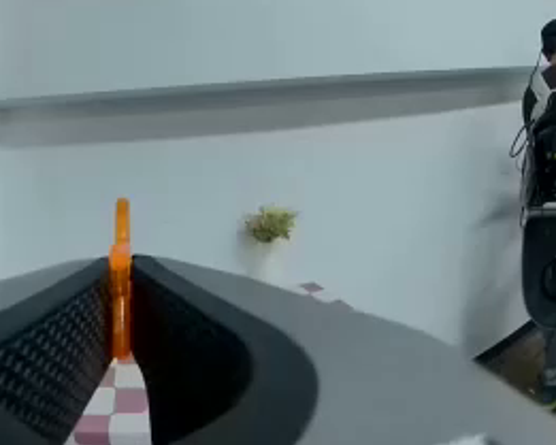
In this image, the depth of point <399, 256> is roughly 59 in.
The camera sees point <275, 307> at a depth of 4 in.
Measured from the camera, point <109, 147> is 39 in away.
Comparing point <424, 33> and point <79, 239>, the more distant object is point <424, 33>.
